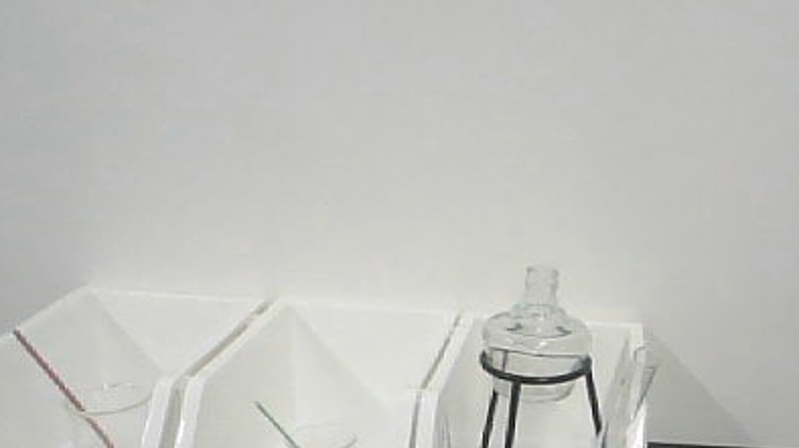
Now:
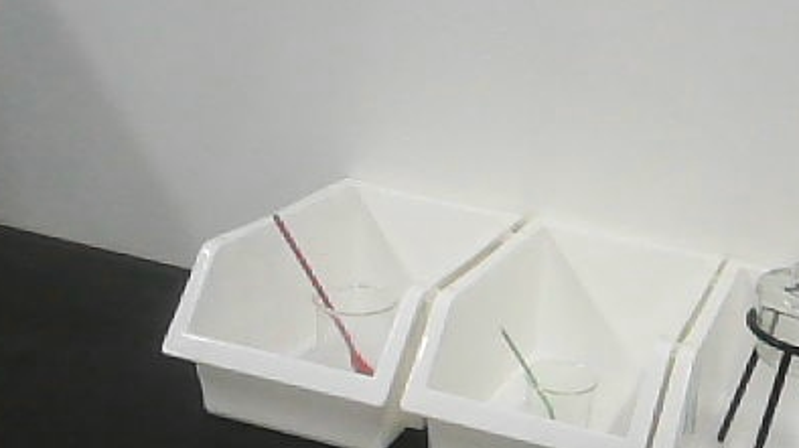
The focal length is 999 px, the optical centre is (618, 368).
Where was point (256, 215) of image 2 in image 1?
out of view
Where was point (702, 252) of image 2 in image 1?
[438, 308]
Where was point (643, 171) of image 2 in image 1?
[372, 243]
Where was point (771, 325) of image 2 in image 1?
[502, 362]
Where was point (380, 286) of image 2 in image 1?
[130, 383]
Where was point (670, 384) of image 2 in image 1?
[418, 426]
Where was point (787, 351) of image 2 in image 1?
[516, 382]
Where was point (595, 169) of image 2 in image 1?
[326, 246]
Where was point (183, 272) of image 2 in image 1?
out of view
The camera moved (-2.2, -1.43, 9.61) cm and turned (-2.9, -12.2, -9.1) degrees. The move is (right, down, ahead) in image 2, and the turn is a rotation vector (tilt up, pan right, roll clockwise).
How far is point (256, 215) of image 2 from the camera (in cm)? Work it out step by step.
Same point in image 1: out of view, so can't triangulate
Estimated depth ≈ 85.0 cm
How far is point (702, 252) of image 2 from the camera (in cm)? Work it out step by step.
Same point in image 1: (438, 308)
Lens distortion: small
Corrected for the turn = (438, 308) rotated by (2.9, 12.2, 9.1) degrees = (667, 248)
Parallax in x = 667 - 702 = -35 px
Pixels from centre = 667 - 618 = 49 px
Depth = (focal length · move right - pixels from centre · move ahead) / parallax = (999 · (-2.2) - 49 · 9.61) / (-35) = (-2197.8 - 470.89) / (-35) = -2668.69 / (-35) = 76.2 cm
